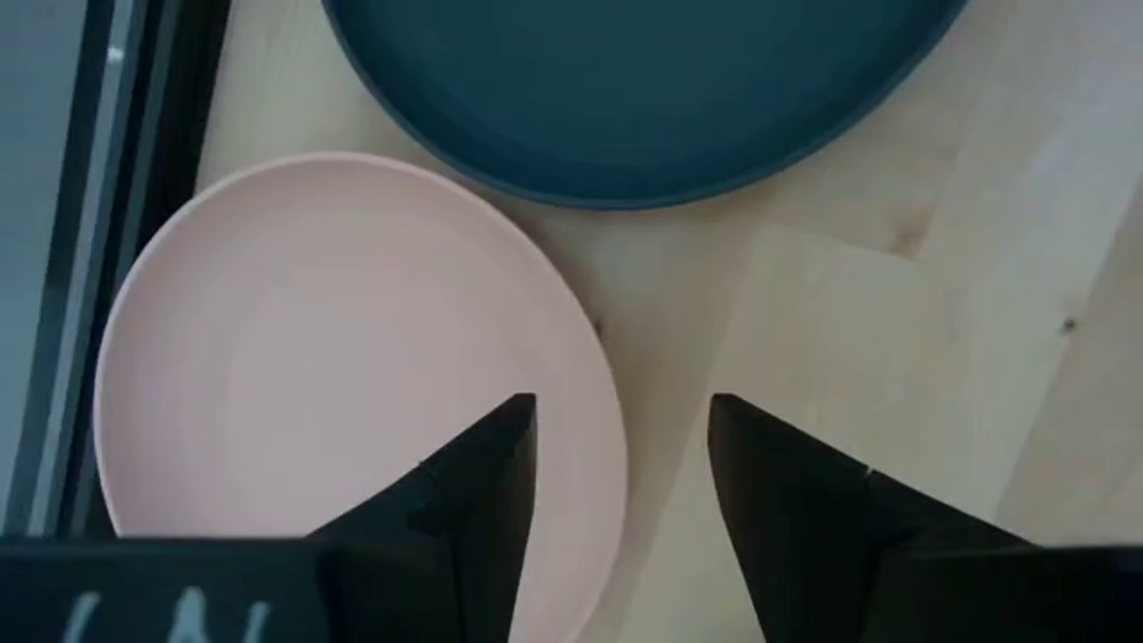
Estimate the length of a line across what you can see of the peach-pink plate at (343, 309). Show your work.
Real size ≈ 18.9 cm
Opposite edges: (113, 307), (625, 447)
Size in pixels = √((625 − 113)² + (447 − 307)²) = 531 px
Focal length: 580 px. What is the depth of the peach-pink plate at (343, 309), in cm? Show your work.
Distance = focal length × real size ÷ size in pixels = 580 × 18.9 ÷ 531 = 20.6 cm
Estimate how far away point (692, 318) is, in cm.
18.6
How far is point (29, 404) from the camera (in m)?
0.240
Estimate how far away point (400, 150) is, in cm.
20.2
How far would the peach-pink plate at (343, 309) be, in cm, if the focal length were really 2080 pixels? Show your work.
Distance = focal length × real size ÷ size in pixels = 2080 × 18.9 ÷ 531 = 74.0 cm
